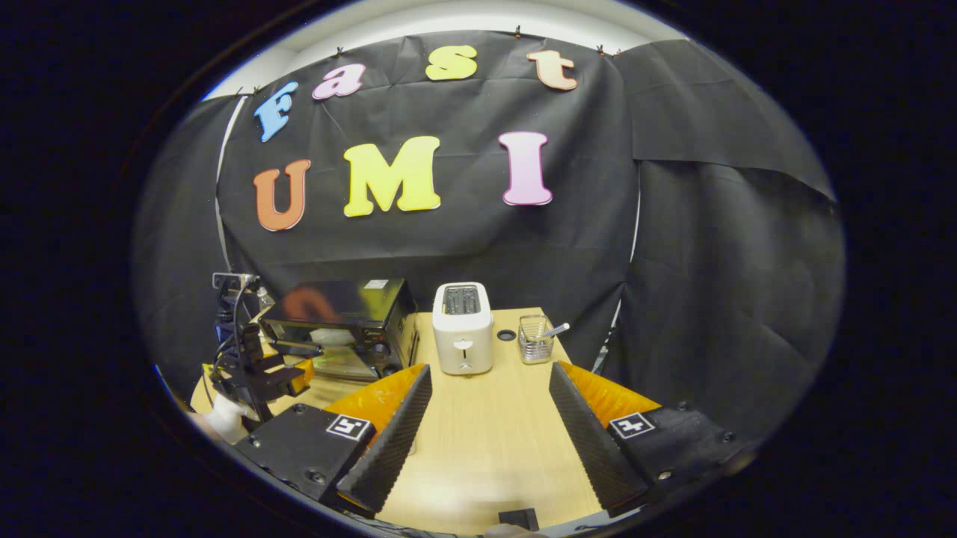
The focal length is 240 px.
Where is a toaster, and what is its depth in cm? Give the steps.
Pixel: (463, 329)
Opposite edges: (433, 328), (491, 328)
Size in pixels = 491 − 433 = 58 px
Real size ≈ 11.0 cm
Depth = focal length × real size ÷ size in pixels = 240 × 11.0 ÷ 58 = 45.5 cm
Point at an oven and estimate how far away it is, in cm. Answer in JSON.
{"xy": [339, 314], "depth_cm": 39.5}
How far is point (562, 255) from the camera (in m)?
0.83
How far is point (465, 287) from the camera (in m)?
0.59
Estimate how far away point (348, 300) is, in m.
0.45
